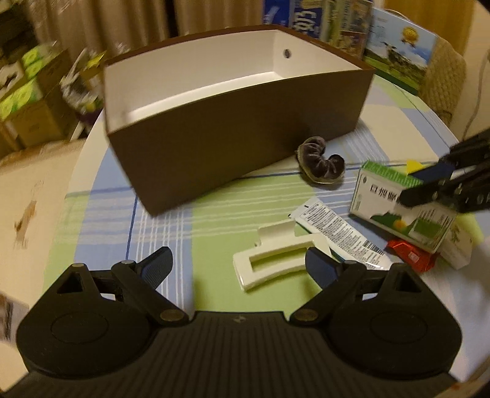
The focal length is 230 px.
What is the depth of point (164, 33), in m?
1.096
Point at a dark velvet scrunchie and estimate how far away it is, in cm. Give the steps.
Location: (322, 165)
Edges: (300, 144), (338, 181)
Apparent size = √((338 − 300)² + (181 − 144)²) = 53 px
Physical size ≈ 6.3 cm
Distance = focal length × physical size / apparent size = 230 × 6.3 / 53 = 27.3 cm
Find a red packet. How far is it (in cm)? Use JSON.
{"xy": [410, 259], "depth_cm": 18.7}
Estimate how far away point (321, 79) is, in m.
0.214
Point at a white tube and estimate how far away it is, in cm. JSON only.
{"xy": [337, 232], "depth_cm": 22.1}
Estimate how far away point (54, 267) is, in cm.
19.7
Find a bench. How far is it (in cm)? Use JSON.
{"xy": [214, 214], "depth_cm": 25.0}
